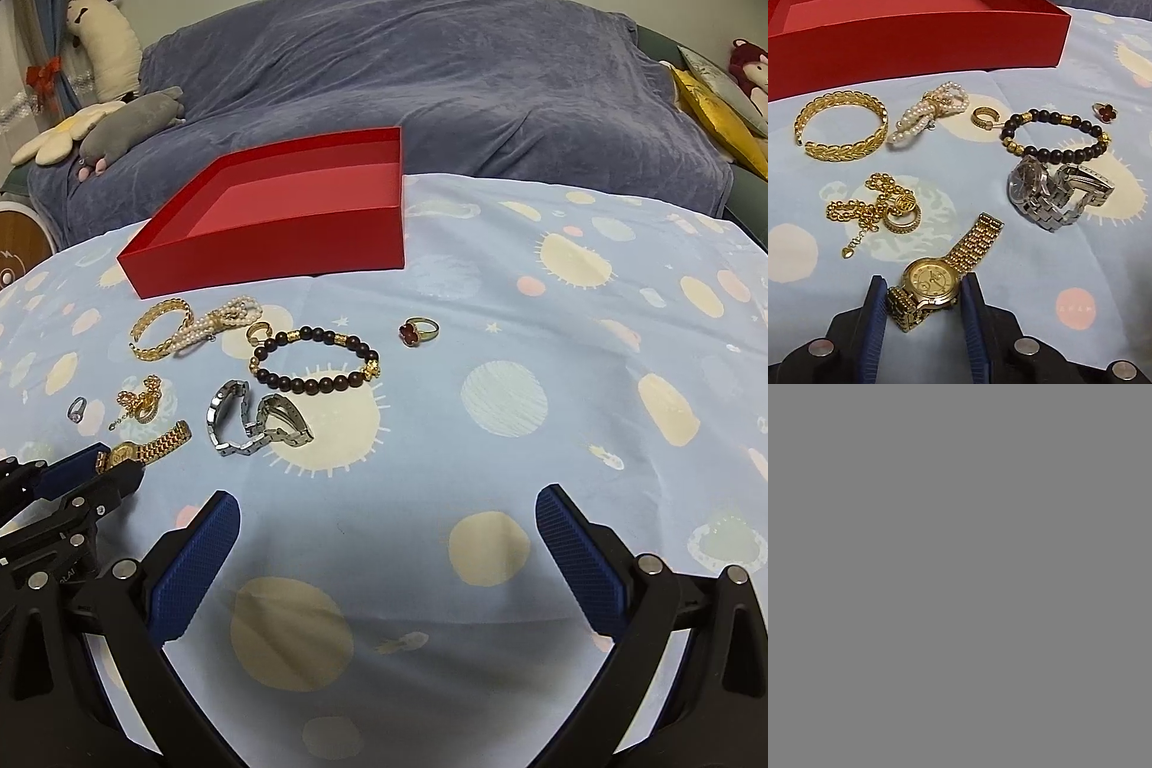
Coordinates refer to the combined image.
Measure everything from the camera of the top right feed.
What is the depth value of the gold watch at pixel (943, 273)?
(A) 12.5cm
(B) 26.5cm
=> A
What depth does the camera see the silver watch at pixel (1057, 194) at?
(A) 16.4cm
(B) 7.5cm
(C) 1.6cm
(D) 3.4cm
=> A
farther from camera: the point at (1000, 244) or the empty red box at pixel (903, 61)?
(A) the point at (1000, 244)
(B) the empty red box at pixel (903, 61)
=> B
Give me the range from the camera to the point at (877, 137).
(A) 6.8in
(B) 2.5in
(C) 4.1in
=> A
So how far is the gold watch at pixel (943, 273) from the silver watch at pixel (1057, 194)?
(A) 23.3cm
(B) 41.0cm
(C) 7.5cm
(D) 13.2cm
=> C
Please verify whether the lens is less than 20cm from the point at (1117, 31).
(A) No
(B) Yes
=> A
